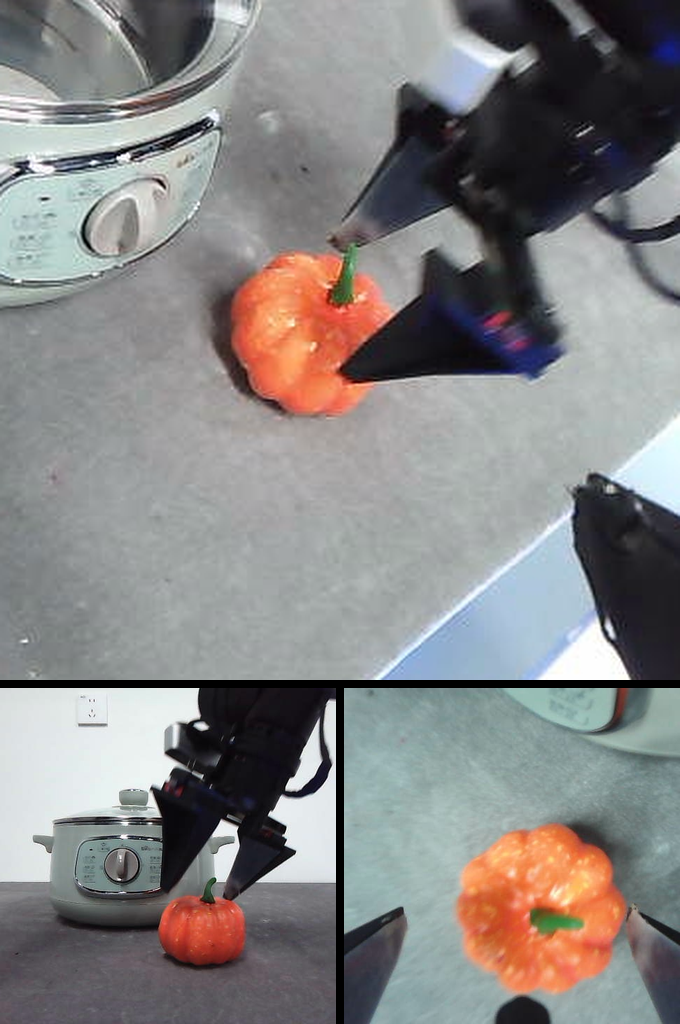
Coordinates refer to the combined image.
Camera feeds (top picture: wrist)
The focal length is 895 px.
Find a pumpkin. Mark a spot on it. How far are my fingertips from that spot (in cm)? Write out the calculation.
Where the fingertips would meet: at (276, 507), depth ≈ 13.3 cm
Pumpkin: at (306, 333), depth ≈ 43.0 cm
Ahead = object depth - fingertip depth = 43.0 - 13.3 = 29.7 cm
Right of the fingertips ≈ 1.4 cm
Down from the fingertips ≈ -2.4 cm
Total distance = sqrt(ahead^2 + right^2 + down^2) = sqrt(29.7^2 + 1.4^2 + (-2.4)^2) = 29.8 cm
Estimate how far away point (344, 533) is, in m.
0.425
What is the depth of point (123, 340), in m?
0.442
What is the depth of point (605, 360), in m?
0.559
